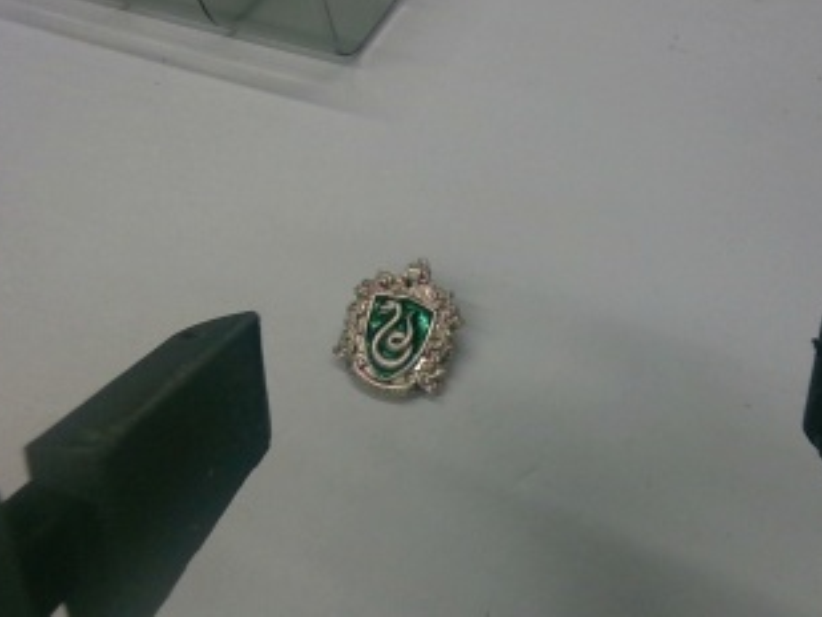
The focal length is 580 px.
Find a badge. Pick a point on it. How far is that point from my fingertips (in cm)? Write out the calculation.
Where the fingertips would meet: pixel (526, 331), depth ≈ 11.2 cm
Badge: pixel (397, 331), depth ≈ 16.3 cm
Forward = object depth − fingertip depth = 16.3 − 11.2 = 5.1 cm
Right of the fingertips ≈ -3.2 cm
Down from the fingertips ≈ 0.3 cm
Distance = √(forward² + right² + down²) = √(5.1² + (-3.2)² + 0.3²) = 6.0 cm
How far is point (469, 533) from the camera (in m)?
0.145
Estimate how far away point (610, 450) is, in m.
0.154
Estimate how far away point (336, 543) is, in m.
0.145
